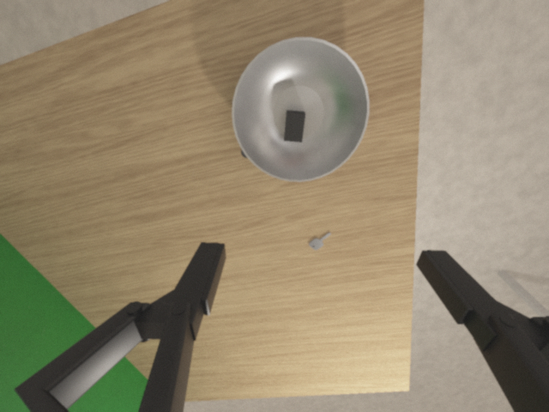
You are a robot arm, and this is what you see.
Would you say the bowl seen at [310, 91] or the key seen at [318, 242] is farther from the camera? The key.
What's the distance from my viewpoint to the point at [388, 72]? 34.4 cm.
Compute the depth of the point at [418, 320] in camera coordinates. 192.5 cm.
Which one is more distant from the lens: the block seen at [294, 125] or the point at [344, 278]? The point at [344, 278].
What depth would a depth sensor at the camera report for the point at [322, 114]? 37.4 cm.
